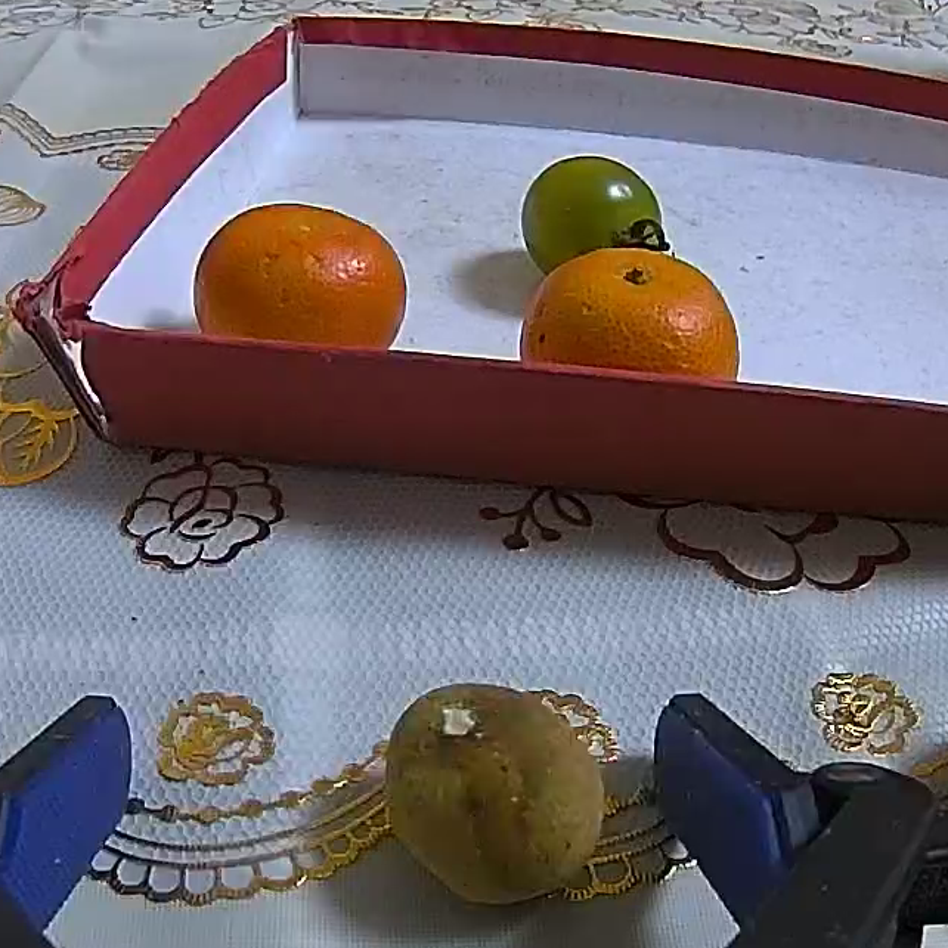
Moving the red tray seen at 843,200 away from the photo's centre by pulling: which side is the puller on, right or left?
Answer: right
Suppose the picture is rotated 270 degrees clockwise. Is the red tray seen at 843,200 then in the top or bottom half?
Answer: top
